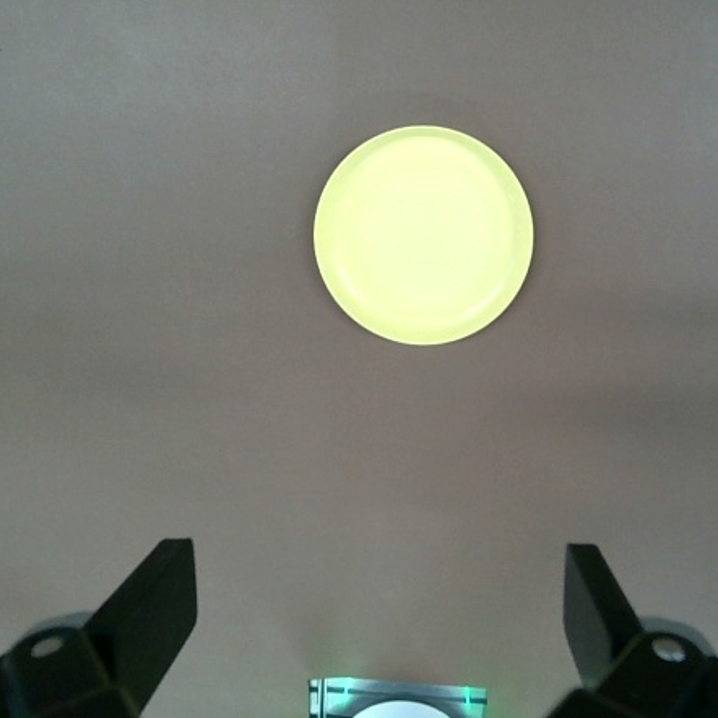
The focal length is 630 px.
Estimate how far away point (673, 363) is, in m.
0.566
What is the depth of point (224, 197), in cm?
53.7
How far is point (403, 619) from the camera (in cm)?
65.0
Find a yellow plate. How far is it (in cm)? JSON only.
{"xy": [421, 213], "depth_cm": 53.4}
